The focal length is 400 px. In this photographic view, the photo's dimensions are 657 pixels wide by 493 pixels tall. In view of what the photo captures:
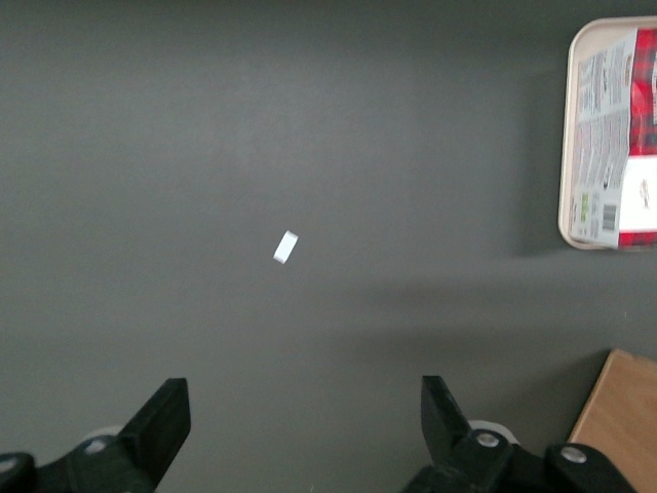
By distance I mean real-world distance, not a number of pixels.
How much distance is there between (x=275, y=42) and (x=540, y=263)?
0.432m

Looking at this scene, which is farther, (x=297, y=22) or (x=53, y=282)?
(x=53, y=282)

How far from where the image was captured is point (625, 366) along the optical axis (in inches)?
19.36

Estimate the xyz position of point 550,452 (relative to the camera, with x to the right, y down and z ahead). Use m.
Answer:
(0.054, 0.049, 0.097)

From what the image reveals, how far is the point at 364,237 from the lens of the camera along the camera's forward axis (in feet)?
1.684

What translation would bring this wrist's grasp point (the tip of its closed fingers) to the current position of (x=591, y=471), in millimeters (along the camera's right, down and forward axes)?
(71, -3, -75)

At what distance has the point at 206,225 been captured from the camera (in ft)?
1.705

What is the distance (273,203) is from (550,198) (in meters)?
0.350

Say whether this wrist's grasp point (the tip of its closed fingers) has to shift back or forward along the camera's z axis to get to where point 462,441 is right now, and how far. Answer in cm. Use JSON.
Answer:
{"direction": "back", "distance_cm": 5.9}

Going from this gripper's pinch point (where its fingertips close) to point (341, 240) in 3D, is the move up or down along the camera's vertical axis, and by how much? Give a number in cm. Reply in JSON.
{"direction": "up", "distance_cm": 6.7}

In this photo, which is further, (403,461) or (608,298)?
(403,461)

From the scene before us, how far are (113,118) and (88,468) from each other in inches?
20.29

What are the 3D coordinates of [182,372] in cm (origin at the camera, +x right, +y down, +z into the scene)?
(-20.8, 16.8, 55.2)

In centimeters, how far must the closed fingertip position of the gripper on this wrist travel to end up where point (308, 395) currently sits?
41.3

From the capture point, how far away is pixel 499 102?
1.582ft

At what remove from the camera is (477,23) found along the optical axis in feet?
1.542

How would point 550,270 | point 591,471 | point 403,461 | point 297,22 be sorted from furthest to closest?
point 403,461 > point 550,270 > point 297,22 > point 591,471

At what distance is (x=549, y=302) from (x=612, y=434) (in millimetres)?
169

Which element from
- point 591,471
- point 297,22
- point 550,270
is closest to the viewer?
point 591,471

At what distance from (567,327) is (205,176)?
51.0 cm

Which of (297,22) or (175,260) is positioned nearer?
(297,22)

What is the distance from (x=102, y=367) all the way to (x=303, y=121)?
17.24 inches

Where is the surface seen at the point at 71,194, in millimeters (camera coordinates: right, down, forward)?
(-343, -75, 521)

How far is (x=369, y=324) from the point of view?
0.530 m

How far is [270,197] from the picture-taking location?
51.1cm

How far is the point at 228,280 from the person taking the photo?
53.0 cm

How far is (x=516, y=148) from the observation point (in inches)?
19.27
